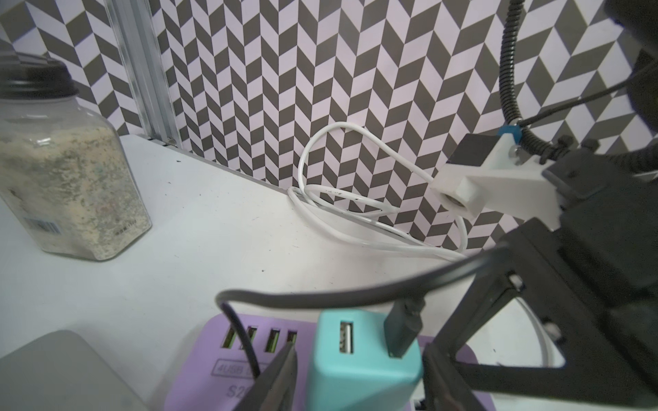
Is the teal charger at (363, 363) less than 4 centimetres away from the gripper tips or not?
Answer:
Yes.
